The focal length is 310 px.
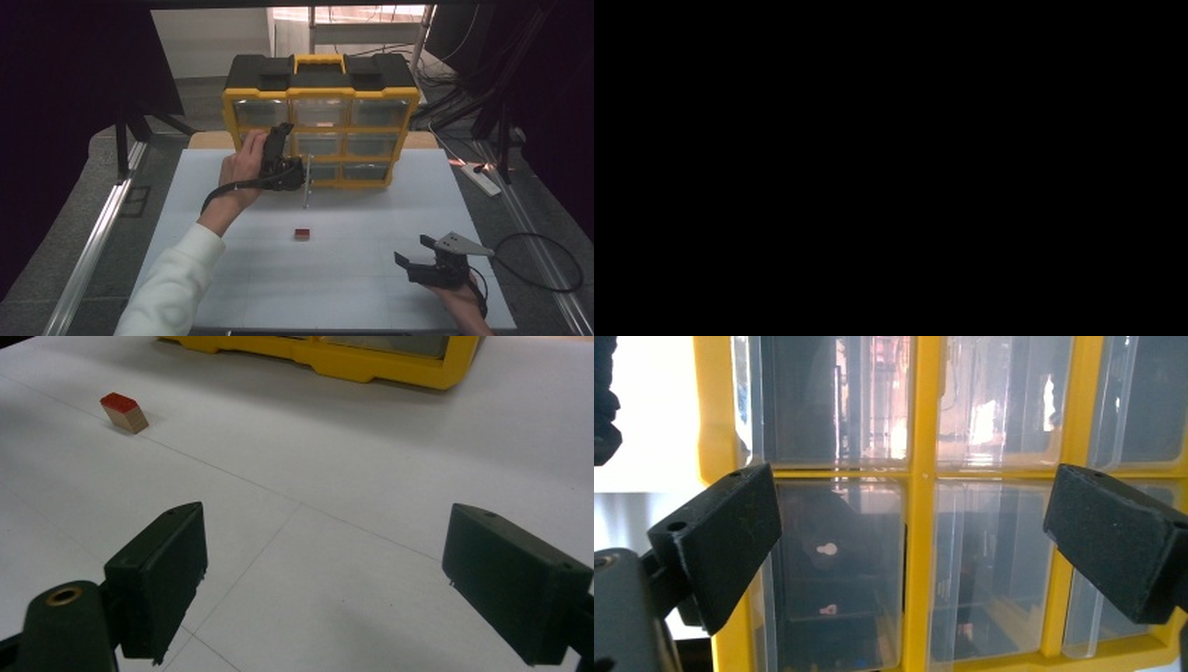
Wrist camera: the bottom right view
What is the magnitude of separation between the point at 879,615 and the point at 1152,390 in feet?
0.715

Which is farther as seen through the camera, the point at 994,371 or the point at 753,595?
the point at 994,371

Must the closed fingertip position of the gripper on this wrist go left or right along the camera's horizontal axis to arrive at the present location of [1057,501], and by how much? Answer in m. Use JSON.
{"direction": "right", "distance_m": 0.046}

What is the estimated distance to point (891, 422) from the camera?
15.4 cm

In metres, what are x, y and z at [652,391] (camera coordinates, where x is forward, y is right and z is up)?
(1.466, -1.160, 0.550)

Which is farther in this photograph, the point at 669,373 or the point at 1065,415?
the point at 669,373

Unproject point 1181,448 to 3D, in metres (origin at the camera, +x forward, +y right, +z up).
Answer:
(0.200, 0.193, 0.037)

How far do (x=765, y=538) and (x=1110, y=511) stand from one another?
0.091 meters

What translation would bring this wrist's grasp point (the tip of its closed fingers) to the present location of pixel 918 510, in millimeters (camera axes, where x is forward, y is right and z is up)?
(54, 10, -8)

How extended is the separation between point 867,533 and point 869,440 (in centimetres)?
5.0

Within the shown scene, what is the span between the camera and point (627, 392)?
4.706 ft

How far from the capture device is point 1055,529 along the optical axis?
3.65 inches

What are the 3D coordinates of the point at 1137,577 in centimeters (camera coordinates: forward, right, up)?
(6.7, 5.5, -1.6)

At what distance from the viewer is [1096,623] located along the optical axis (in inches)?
7.49

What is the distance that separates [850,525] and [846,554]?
0.017 metres

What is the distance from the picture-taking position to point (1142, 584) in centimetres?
6.6

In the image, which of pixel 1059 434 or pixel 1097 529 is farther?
pixel 1059 434

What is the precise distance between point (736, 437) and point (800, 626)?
10.6 cm

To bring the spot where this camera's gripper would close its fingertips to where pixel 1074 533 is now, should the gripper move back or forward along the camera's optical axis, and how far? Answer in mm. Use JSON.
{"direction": "back", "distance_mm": 22}

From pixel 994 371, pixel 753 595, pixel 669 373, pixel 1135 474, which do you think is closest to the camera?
pixel 753 595

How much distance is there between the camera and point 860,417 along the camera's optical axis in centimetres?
15.2

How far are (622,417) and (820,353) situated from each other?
1.830m

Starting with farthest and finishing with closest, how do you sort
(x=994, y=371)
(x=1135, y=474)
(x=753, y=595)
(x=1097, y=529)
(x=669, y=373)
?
(x=669, y=373), (x=1135, y=474), (x=994, y=371), (x=753, y=595), (x=1097, y=529)

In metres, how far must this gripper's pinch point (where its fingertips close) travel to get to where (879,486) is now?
0.055

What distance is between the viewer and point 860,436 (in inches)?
6.03

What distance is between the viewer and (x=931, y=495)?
16.1cm

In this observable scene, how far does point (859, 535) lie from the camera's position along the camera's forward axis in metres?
0.166
